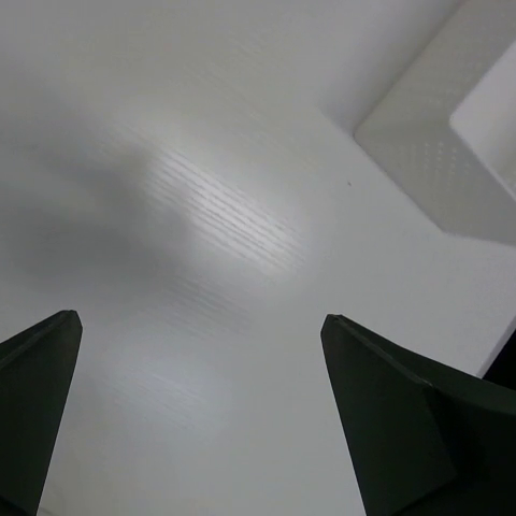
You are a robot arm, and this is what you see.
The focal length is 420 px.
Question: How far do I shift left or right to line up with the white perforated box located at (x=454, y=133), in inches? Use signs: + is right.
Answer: 5.4

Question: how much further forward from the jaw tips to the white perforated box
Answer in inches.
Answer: 4.6

